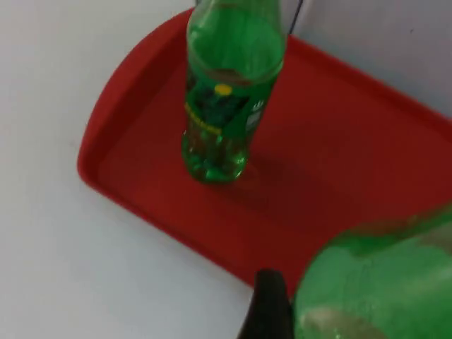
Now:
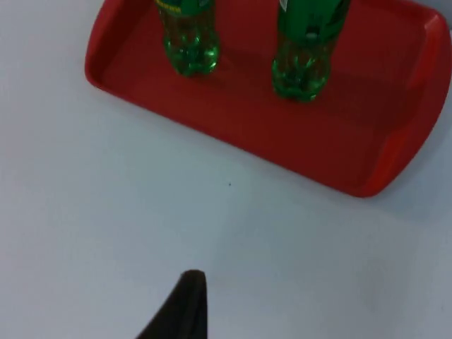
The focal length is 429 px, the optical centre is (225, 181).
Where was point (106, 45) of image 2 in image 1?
[108, 134]
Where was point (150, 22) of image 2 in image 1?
[161, 107]
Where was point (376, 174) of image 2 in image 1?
out of view
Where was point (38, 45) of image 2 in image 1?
[17, 117]
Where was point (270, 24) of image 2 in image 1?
[301, 128]
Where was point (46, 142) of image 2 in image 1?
[16, 254]
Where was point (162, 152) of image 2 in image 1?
[165, 282]
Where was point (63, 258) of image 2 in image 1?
out of view
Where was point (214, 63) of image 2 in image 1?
[237, 172]
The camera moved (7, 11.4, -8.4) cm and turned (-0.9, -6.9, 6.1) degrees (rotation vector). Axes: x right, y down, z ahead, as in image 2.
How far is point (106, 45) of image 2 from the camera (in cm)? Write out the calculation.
In image 1: (108, 134)
Lens distortion: small
With the camera's turn undone = (108, 134) rotated by (0.9, 6.9, -6.1) degrees = (157, 138)
Disparity in y = 138 - 45 = 93 px
Pixels from centre = 138 - 181 = -43 px
Depth = (focal length * move down - pixels from centre * move ahead) / disparity = (429 * 11.4 - (-43) * (-8.4)) / 93 = (4890.6 - 361.2) / 93 = 4529.4 / 93 = 48.7 cm
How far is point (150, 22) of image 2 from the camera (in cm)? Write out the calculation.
In image 1: (161, 107)
Lens distortion: small
With the camera's turn undone = (161, 107) rotated by (0.9, 6.9, -6.1) degrees = (205, 105)
Disparity in y = 105 - 22 = 83 px
Pixels from centre = 105 - 181 = -76 px
Depth = (focal length * move down - pixels from centre * move ahead) / disparity = (429 * 11.4 - (-76) * (-8.4)) / 83 = (4890.6 - 638.4) / 83 = 4252.2 / 83 = 51.2 cm
